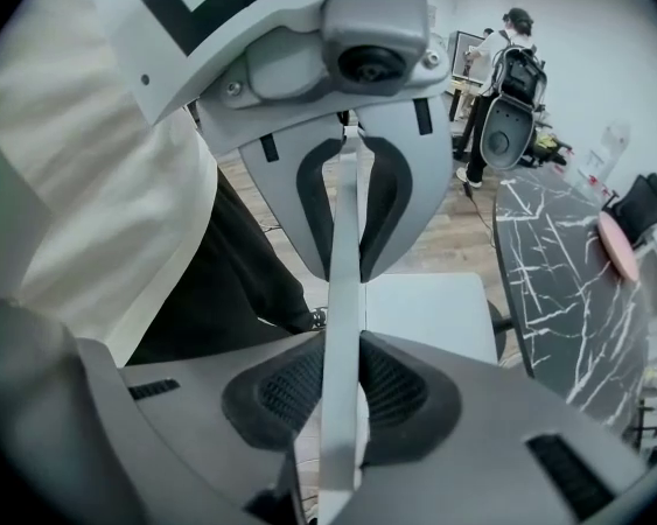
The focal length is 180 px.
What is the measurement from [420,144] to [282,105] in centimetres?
10.6

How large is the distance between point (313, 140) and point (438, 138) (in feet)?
0.298

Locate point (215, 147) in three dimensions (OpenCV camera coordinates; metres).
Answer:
(-0.091, -0.088, 0.112)

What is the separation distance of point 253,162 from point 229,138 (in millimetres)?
36

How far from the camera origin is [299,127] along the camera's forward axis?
0.103m

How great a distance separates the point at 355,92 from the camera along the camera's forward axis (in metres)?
0.097

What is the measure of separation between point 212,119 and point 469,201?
5.505 ft

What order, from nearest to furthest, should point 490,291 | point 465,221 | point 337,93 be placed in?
1. point 337,93
2. point 490,291
3. point 465,221

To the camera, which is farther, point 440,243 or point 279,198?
point 440,243

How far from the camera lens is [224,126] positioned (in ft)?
0.358

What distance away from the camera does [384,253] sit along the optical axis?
123 millimetres

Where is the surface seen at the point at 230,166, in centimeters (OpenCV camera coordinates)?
(-121.9, -114.9, 185.1)

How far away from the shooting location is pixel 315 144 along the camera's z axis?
0.340ft

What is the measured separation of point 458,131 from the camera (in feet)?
4.985

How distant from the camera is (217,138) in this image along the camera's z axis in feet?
0.362

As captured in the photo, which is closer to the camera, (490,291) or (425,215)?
(425,215)

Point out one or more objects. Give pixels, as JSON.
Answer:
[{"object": "thin pale panel", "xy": [342, 291]}]

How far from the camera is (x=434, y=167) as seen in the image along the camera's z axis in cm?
10.0
